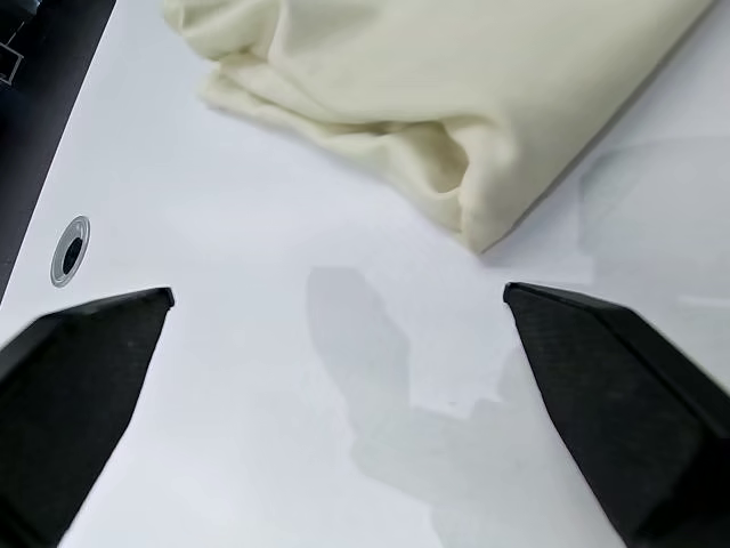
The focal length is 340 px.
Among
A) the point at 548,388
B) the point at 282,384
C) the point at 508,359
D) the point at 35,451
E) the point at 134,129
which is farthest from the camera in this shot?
the point at 134,129

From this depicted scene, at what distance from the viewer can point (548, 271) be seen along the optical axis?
0.111m

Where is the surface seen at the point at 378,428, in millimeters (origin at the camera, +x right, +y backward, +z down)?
(6, -127, 52)

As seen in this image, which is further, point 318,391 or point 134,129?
point 134,129

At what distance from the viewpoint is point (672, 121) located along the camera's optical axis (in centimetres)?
10.7

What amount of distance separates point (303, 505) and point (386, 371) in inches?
2.43

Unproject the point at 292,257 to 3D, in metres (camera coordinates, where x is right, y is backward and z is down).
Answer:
(-0.034, -0.167, -0.015)

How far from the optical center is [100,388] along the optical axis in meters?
0.072

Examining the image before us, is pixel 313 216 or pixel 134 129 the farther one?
pixel 134 129

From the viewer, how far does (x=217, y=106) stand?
0.227 m

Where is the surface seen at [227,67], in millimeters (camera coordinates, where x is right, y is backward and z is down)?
(-81, -209, -133)

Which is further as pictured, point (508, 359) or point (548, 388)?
point (508, 359)

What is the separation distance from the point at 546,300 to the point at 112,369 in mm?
100

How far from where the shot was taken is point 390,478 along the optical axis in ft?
0.395

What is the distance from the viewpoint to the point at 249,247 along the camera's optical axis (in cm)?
18.4

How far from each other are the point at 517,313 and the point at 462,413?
4.1 centimetres

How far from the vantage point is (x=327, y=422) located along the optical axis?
13.8cm

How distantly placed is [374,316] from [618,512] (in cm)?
9.2

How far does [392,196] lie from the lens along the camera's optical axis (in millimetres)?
145

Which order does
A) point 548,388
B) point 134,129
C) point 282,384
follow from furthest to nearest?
point 134,129, point 282,384, point 548,388

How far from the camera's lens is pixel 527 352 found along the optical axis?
3.55 inches

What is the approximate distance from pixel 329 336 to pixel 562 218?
0.318 feet

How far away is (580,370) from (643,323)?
0.014 metres
